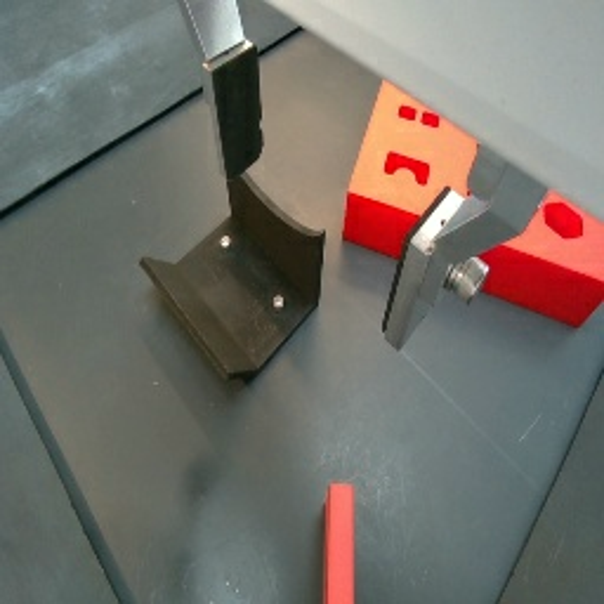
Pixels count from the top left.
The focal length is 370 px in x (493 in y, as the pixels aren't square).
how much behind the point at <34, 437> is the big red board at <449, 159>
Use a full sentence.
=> Compared with the point at <34, 437>, the big red board at <449, 159> is farther from the lens by 3.4 inches.
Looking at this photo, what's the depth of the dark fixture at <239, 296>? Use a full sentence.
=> The image puts the dark fixture at <239, 296> at a depth of 13.3 inches.
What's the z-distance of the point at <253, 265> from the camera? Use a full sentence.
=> From the lens, the point at <253, 265> is about 13.9 inches away.
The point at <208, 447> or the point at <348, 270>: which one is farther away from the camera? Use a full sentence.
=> Comparing the point at <348, 270> and the point at <208, 447>, the more distant object is the point at <348, 270>.
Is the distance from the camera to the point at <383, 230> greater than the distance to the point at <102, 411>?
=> Yes.
